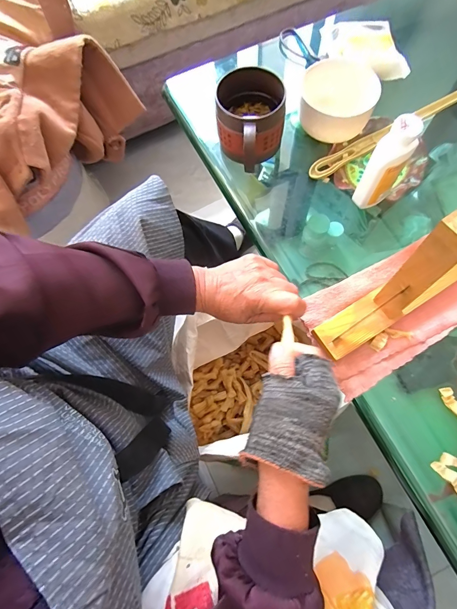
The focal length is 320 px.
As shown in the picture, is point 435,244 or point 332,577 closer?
point 435,244

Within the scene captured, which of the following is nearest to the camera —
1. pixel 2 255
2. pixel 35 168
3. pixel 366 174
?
pixel 2 255

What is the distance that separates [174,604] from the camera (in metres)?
0.29

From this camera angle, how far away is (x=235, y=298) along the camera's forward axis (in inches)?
13.92

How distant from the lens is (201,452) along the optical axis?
0.53 m

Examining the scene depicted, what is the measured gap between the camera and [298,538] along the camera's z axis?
227 mm

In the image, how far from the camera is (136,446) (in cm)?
33.6

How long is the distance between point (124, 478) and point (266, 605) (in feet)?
0.58

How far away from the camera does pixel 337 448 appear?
77.2 cm

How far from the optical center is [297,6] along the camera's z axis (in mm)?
906

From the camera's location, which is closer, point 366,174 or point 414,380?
point 366,174

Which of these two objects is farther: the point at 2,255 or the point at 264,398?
the point at 2,255

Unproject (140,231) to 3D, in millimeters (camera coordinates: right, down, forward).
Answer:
(-124, -103, 476)

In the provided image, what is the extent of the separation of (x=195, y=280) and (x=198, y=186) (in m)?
0.75

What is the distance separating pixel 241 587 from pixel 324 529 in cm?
25.4

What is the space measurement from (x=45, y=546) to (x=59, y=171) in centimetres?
69.8

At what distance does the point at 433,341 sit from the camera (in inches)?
14.91

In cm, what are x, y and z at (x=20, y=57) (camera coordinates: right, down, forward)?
(-37.1, -44.0, 62.2)

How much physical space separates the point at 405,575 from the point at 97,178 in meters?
1.26

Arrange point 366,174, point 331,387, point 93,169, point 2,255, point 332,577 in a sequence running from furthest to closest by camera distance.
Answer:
point 93,169
point 366,174
point 332,577
point 2,255
point 331,387

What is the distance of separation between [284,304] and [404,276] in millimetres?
121

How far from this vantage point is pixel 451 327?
38.6 cm

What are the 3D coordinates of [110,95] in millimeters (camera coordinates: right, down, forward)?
(-253, -450, 738)
